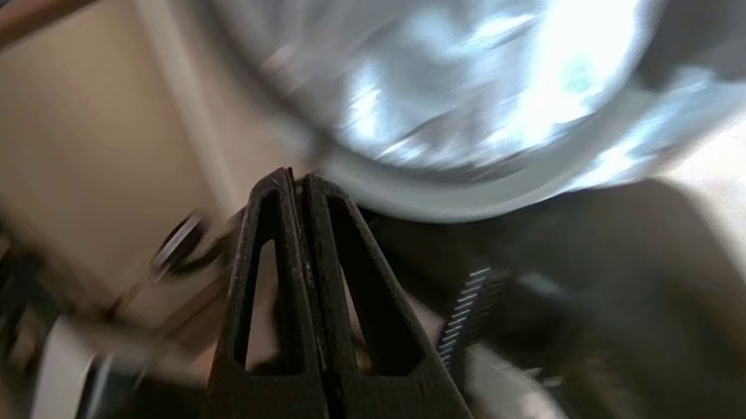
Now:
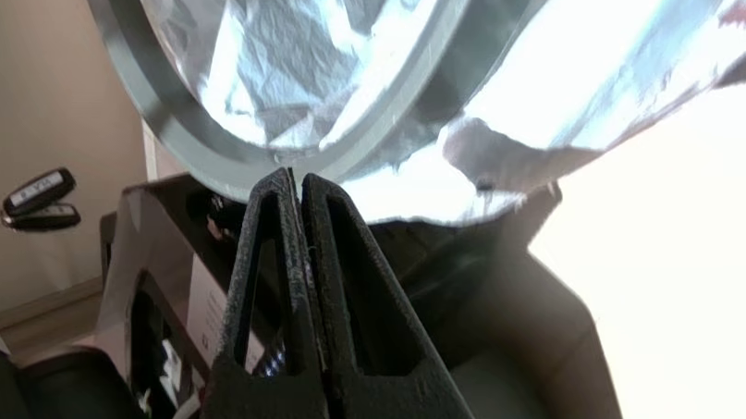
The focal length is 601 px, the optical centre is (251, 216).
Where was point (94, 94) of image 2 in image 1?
[138, 135]
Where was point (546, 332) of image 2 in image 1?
[653, 228]
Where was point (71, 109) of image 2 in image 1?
[122, 155]
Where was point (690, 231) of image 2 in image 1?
out of view
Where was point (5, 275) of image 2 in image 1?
hidden
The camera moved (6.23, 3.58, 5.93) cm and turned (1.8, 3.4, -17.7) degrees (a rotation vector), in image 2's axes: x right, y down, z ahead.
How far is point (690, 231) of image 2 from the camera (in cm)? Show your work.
In image 1: out of view, so can't triangulate
Depth ≈ 36.8 cm
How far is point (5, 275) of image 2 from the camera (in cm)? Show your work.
In image 1: hidden, so can't triangulate
Depth ≈ 140.7 cm
